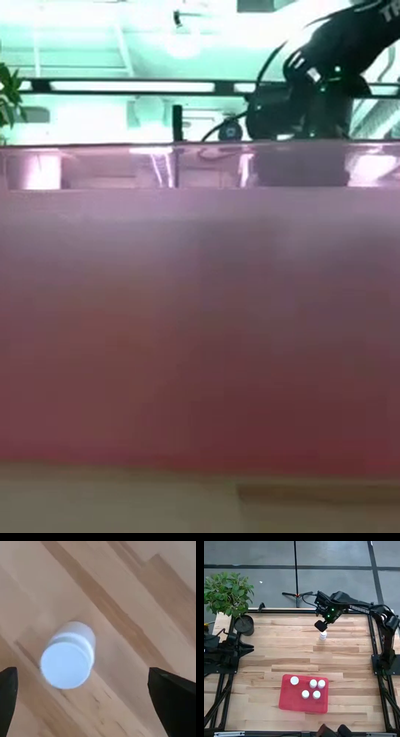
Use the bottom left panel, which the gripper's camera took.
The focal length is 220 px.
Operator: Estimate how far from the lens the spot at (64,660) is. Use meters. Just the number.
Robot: 0.149
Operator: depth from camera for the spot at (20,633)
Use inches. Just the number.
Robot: 8.5
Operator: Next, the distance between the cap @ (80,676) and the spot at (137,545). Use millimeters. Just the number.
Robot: 125
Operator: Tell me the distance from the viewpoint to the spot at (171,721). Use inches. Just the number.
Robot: 3.7
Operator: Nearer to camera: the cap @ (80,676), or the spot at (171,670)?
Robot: cap @ (80,676)
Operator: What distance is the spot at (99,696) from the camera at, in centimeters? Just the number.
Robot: 23.3
